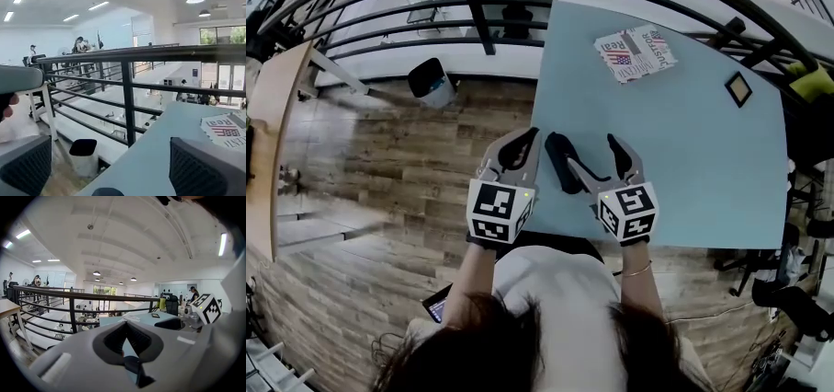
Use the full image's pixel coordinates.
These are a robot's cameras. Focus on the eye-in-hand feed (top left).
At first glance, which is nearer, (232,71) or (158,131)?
(158,131)

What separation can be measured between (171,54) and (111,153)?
1.016 m

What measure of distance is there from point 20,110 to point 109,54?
2.584 metres

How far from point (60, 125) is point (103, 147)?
78.2 cm

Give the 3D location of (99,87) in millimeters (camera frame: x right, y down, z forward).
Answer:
(-490, -211, 2926)

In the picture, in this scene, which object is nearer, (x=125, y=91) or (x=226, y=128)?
(x=226, y=128)

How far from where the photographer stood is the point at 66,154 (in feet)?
4.632

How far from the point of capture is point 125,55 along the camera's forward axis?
84.9 cm

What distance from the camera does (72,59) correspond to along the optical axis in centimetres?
121.9

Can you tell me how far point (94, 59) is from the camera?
1034 millimetres

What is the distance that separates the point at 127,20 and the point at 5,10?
4.887 metres

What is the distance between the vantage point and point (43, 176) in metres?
0.075

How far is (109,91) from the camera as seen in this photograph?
2.851m

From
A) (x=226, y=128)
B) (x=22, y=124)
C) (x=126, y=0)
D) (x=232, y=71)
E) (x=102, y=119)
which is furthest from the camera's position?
(x=232, y=71)

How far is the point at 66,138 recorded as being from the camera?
1.663 meters

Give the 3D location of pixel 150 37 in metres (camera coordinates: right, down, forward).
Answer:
(1.067, -2.223, 4.789)

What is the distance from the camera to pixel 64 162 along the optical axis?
1304 mm

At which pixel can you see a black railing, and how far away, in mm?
(226, 54), 539 mm
